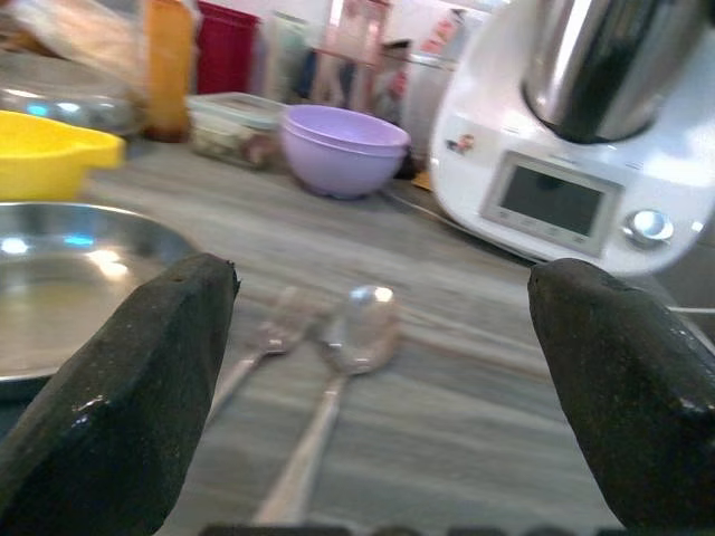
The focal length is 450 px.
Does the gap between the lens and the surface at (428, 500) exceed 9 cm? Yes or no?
Yes.

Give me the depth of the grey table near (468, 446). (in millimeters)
About 215 mm.

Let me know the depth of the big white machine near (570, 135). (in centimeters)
About 47.1 cm.

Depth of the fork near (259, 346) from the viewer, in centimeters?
About 24.0 cm.

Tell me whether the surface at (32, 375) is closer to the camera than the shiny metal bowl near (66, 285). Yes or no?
Yes.

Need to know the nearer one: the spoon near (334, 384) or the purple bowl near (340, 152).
The spoon.

